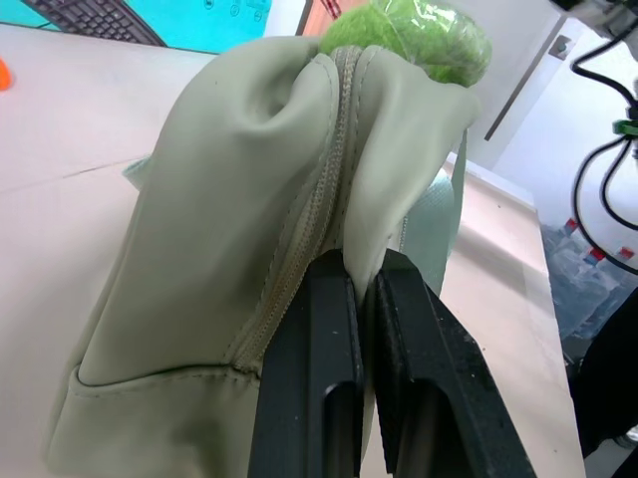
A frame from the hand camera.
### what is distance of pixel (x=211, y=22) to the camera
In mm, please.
678

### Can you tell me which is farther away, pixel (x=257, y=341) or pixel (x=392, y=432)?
pixel (x=257, y=341)

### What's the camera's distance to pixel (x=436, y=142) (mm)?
91

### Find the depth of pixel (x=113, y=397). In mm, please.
97

